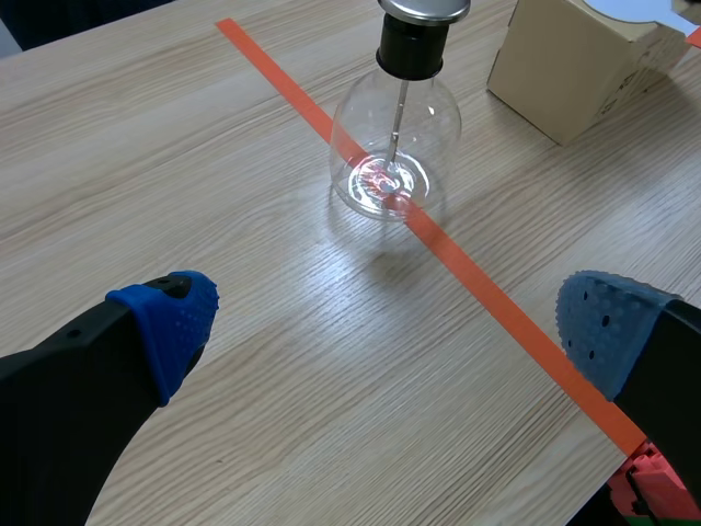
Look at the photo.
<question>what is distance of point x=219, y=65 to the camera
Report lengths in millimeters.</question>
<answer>424 millimeters</answer>
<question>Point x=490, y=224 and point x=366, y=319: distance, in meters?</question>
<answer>0.129 meters</answer>
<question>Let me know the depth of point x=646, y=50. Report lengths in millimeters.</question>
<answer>328 millimeters</answer>
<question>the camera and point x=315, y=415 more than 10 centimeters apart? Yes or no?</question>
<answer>yes</answer>
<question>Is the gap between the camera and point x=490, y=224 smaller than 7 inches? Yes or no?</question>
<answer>no</answer>
